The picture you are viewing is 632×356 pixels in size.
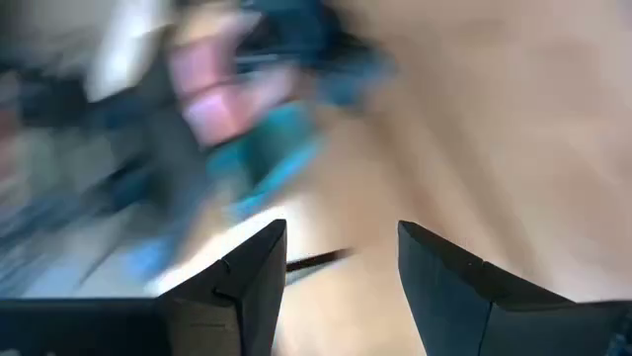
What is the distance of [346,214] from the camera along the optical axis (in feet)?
1.311

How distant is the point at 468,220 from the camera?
30.7 centimetres

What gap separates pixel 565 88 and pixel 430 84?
11.2cm

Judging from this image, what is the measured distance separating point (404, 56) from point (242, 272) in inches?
12.94

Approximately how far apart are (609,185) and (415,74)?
0.622 feet

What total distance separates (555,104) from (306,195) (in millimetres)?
290

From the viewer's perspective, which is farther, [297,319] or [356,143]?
[297,319]

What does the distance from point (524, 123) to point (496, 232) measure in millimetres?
100

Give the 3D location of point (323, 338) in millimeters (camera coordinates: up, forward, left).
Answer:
(-217, 438, -7)

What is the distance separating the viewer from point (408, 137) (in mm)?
341

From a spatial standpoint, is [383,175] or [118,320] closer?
[118,320]

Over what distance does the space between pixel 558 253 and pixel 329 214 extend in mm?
242

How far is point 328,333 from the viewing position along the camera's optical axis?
0.432 meters

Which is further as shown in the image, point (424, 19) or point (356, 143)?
point (356, 143)

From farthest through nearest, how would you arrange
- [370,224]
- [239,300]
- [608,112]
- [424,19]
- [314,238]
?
1. [314,238]
2. [370,224]
3. [424,19]
4. [608,112]
5. [239,300]

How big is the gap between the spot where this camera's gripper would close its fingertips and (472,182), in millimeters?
237

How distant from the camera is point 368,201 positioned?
1.237 ft

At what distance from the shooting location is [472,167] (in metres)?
0.301

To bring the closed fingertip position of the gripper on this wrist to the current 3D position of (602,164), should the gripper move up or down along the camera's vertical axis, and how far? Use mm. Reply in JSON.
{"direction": "up", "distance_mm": 31}

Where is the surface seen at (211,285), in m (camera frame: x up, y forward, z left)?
(-0.020, 0.061, 0.020)

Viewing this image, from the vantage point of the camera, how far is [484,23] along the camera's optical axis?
28.8cm

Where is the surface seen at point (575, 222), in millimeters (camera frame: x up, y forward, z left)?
(-34, 254, -207)

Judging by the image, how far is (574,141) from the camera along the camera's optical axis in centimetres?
25.2

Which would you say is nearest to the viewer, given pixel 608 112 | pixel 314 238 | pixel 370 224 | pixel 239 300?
pixel 239 300

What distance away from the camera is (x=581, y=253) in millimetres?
253

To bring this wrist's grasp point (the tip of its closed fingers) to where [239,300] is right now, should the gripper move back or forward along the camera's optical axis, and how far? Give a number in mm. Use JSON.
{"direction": "back", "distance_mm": 53}

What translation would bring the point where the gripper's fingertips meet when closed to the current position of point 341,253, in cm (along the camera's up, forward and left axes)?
(-7.3, 29.8, -1.9)
